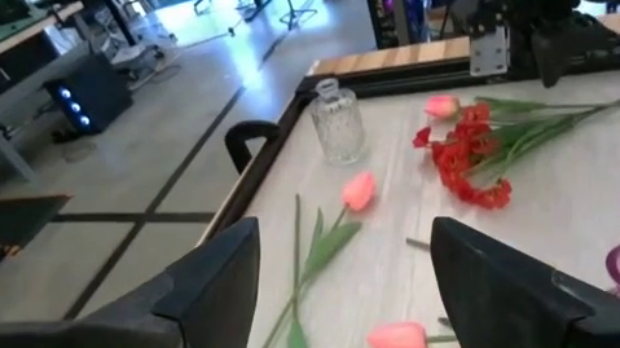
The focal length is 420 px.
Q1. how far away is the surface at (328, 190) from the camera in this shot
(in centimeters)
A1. 54.6 cm

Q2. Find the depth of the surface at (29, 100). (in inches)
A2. 127.2 in

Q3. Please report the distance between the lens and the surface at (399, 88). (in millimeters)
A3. 677 mm

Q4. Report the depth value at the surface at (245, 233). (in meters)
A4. 0.095 m

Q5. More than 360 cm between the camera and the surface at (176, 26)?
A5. yes

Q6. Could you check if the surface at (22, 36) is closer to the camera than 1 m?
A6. no

